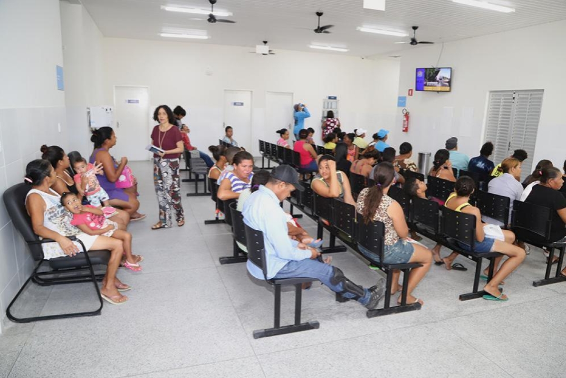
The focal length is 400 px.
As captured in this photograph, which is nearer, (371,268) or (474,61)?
(371,268)

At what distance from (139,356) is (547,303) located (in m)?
3.35

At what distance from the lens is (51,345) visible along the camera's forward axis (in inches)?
104

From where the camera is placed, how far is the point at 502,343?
2.82 m

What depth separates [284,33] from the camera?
9531 mm

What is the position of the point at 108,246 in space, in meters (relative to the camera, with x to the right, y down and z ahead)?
(-1.40, 0.46, 3.18)

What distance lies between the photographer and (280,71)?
12.4 metres

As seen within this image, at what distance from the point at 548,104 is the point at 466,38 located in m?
2.66

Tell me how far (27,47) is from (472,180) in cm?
422

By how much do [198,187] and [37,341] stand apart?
5405mm

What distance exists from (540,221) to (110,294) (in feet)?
12.6

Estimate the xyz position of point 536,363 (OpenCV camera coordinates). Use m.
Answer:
(1.66, 1.15, 2.60)

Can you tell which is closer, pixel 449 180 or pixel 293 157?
pixel 449 180

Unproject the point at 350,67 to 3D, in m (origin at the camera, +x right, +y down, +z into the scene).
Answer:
(2.23, -4.04, 13.18)

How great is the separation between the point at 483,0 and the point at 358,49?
5.62 meters

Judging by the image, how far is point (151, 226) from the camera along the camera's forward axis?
5.31 metres

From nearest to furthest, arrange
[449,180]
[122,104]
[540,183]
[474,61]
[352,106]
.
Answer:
[540,183] < [449,180] < [474,61] < [122,104] < [352,106]

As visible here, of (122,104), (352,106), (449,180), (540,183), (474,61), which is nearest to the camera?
(540,183)

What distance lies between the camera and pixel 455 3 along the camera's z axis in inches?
252

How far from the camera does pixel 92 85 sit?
8031 mm

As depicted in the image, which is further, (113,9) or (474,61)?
(474,61)

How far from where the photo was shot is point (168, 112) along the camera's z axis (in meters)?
5.02

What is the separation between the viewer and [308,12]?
288 inches
